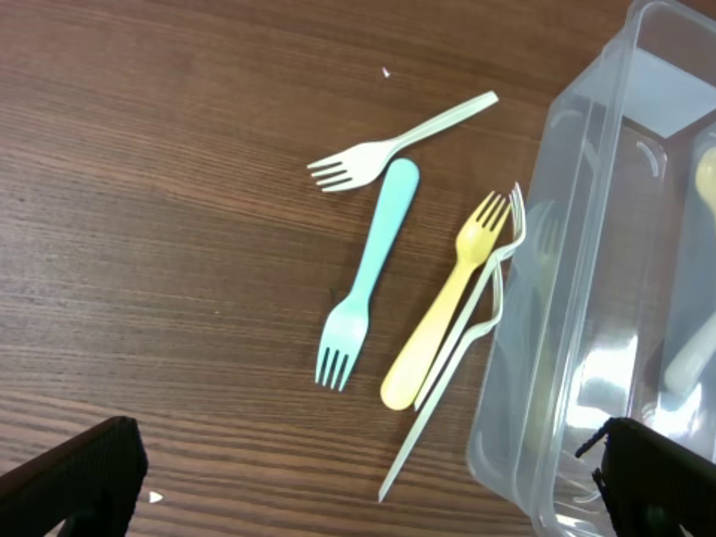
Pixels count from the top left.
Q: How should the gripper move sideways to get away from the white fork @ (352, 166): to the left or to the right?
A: Right.
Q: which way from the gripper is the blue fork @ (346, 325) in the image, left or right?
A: Left.
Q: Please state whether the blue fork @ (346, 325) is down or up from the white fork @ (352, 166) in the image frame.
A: Down.
